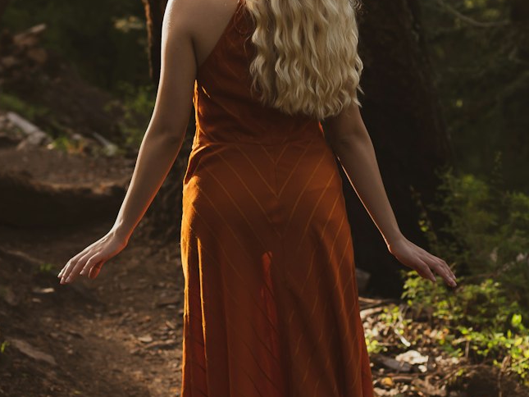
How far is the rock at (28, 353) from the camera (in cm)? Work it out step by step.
Edge pixels: (8, 340), (56, 365)
Real size ≈ 26.2 cm
Size in pixels = √((56 - 8)² + (365 - 340)²) = 54 px
Focal length ≈ 1080 px
Depth = focal length × real size / size in pixels = 1080 × 26.2 / 54 = 524.0 cm
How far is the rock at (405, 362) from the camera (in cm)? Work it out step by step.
Edge pixels: (377, 362), (428, 359)
Real size ≈ 25.5 cm
Size in pixels = √((428 - 377)² + (362 - 359)²) = 51 px
Depth = focal length × real size / size in pixels = 1080 × 25.5 / 51 = 540.0 cm
